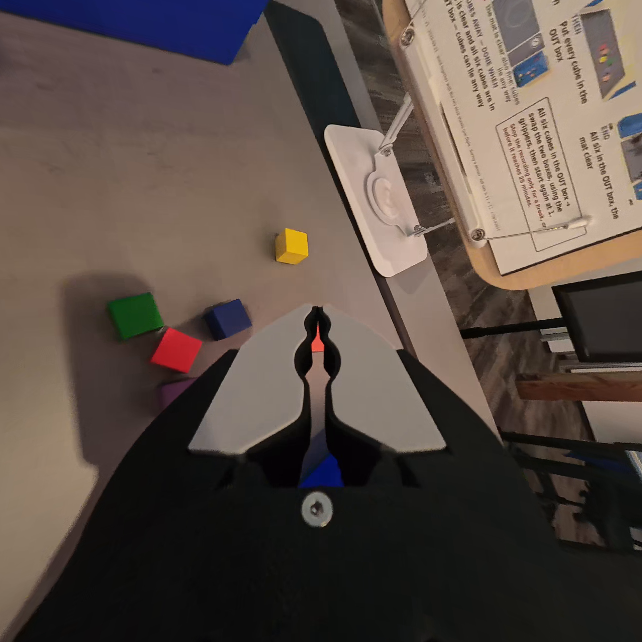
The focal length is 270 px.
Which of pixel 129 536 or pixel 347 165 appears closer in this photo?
pixel 129 536

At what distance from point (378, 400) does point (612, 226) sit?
1.045ft

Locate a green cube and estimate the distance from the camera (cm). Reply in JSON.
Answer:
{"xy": [135, 314], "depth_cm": 17.8}

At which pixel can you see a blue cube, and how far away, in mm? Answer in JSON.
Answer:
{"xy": [227, 318], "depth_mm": 216}

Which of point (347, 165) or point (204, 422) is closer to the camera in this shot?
point (204, 422)

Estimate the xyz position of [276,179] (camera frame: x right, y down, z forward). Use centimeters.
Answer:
(-5.0, -16.0, 30.3)

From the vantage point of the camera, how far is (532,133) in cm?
24.4

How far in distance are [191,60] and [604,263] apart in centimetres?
44.4

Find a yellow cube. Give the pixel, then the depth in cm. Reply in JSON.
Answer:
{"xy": [291, 246], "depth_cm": 26.8}

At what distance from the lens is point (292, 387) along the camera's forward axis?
0.268 ft

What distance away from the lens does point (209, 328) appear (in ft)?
0.747

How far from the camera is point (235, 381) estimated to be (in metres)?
0.084

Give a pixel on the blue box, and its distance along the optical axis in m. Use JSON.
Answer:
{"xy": [139, 24], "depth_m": 0.218}

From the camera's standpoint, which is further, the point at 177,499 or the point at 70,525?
the point at 70,525

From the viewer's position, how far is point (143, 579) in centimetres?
4.2

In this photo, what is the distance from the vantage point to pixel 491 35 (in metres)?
0.233

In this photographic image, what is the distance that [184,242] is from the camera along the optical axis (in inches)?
9.05

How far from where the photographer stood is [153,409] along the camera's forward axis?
19.6cm

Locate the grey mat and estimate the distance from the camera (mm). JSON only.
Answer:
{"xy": [104, 156], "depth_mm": 204}

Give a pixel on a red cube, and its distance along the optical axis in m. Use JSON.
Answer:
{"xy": [176, 349], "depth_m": 0.189}

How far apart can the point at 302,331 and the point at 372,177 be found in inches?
15.08

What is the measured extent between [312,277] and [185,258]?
5.26 inches

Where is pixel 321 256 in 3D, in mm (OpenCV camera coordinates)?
(1, -78, 326)
